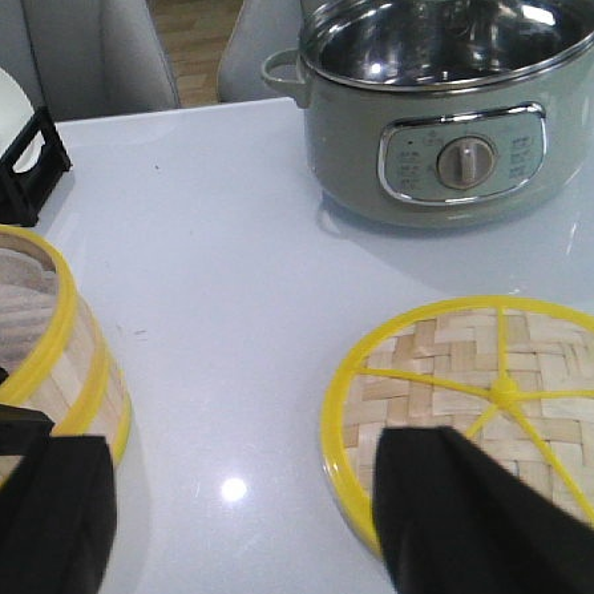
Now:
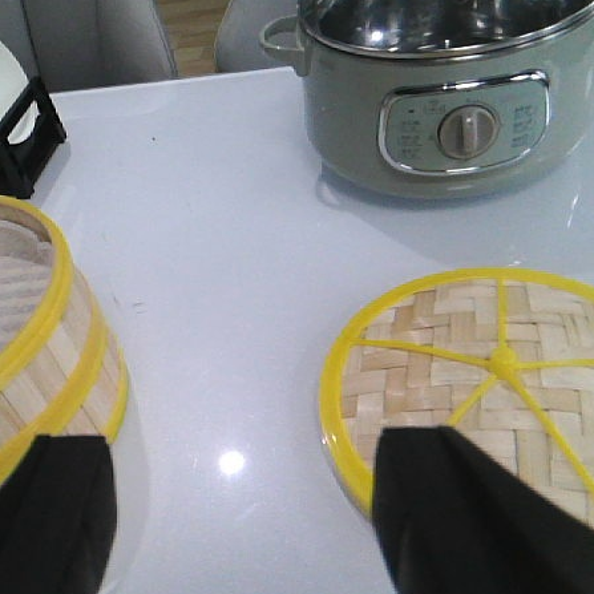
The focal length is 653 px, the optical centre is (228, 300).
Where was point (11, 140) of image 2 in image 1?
[16, 169]
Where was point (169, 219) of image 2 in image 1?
[172, 247]
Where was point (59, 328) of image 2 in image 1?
[62, 357]
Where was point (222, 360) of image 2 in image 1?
[224, 388]
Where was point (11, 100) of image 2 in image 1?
[17, 130]
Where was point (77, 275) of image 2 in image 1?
[81, 304]
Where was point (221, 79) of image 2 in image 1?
[223, 108]
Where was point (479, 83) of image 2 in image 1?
[476, 115]
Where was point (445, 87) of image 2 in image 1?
[443, 119]
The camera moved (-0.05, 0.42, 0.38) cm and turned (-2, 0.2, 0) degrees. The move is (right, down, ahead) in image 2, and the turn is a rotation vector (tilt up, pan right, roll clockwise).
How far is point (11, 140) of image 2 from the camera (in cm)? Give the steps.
In image 1: (16, 169)
Lens distortion: small
Without the rotation = (16, 169) rotated by (2, -0.2, 0) degrees = (12, 145)
Parallax in y = 145 - 140 = 5 px, too small to triangulate
Estimated depth: about 68.2 cm
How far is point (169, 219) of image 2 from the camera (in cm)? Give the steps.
In image 1: (172, 247)
Lens distortion: small
Without the rotation = (172, 247) rotated by (2, -0.2, 0) degrees = (170, 224)
Parallax in y = 224 - 219 = 5 px, too small to triangulate
Estimated depth: about 62.1 cm
